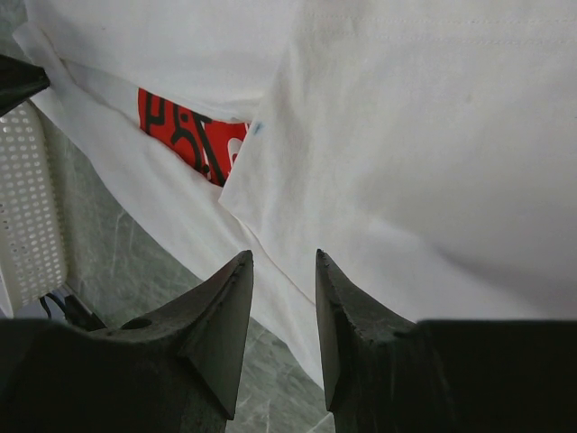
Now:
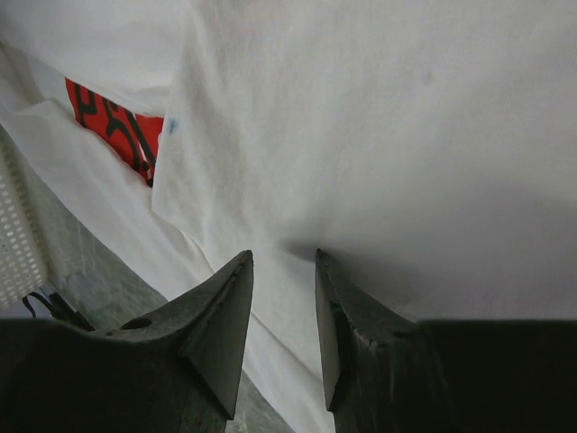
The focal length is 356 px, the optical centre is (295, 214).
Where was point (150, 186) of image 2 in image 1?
[213, 183]
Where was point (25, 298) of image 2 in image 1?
[43, 298]
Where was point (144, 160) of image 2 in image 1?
[206, 163]
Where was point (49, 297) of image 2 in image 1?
[64, 299]
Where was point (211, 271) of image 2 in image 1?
[261, 257]
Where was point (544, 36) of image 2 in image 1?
[551, 73]
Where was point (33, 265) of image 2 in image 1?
[57, 265]
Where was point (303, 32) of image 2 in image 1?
[375, 62]
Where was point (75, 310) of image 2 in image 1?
[90, 312]
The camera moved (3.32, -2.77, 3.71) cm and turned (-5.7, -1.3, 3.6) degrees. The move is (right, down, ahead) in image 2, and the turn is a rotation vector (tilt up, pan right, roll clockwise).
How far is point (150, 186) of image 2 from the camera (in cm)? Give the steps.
In image 1: (213, 183)
Lens distortion: small
Corrected for the turn = (213, 183) rotated by (5.7, 1.3, -3.6) degrees = (218, 152)
Disparity in x = 218 - 150 = 68 px
Pixels from centre = 218 - 295 = -77 px
Depth = (focal length · move right - pixels from centre · move ahead) / disparity = (356 · 3.32 - (-77) · 3.71) / 68 = (1181.92 - (-285.67)) / 68 = 1467.59 / 68 = 21.6 cm
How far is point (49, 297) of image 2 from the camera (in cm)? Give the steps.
In image 1: (64, 299)
Lens distortion: small
Corrected for the turn = (64, 299) rotated by (5.7, 1.3, -3.6) degrees = (84, 275)
Disparity in x = 84 - 49 = 35 px
Pixels from centre = 84 - 295 = -211 px
Depth = (focal length · move right - pixels from centre · move ahead) / disparity = (356 · 3.32 - (-211) · 3.71) / 35 = (1181.92 - (-782.81)) / 35 = 1964.73 / 35 = 56.1 cm
